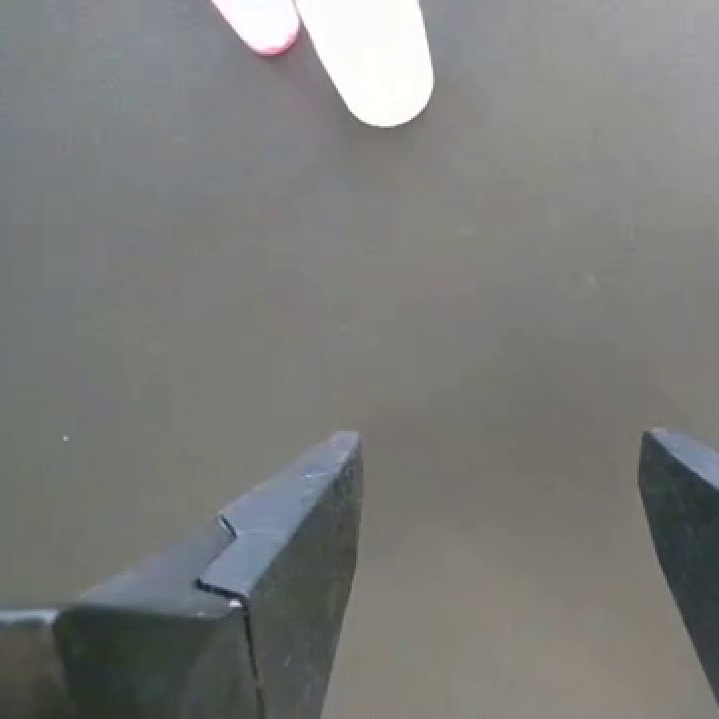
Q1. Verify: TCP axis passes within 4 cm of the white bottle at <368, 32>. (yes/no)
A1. No.

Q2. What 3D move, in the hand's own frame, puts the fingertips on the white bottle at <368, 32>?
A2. 3.5 cm left, 7.7 cm up and 10.2 cm forward.

